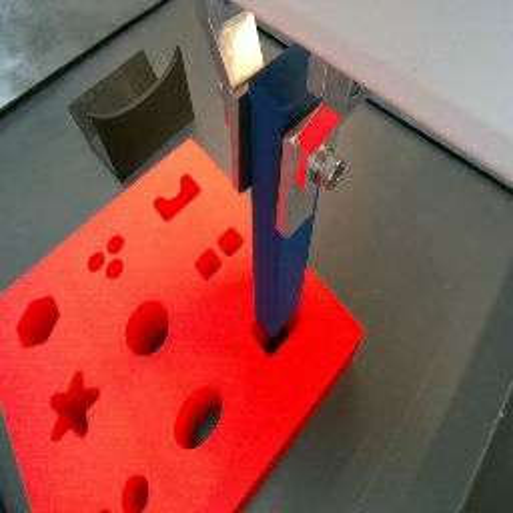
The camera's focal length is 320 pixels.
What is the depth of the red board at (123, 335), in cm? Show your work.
Real size ≈ 23.2 cm
Edge pixels: (51, 254), (256, 485)
Apparent size = √((256 - 51)² + (485 - 254)²) = 309 px
Distance = focal length × real size / apparent size = 320 × 23.2 / 309 = 24.0 cm
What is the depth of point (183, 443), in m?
0.23
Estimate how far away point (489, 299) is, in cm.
28.7
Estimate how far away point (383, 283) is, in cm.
30.3
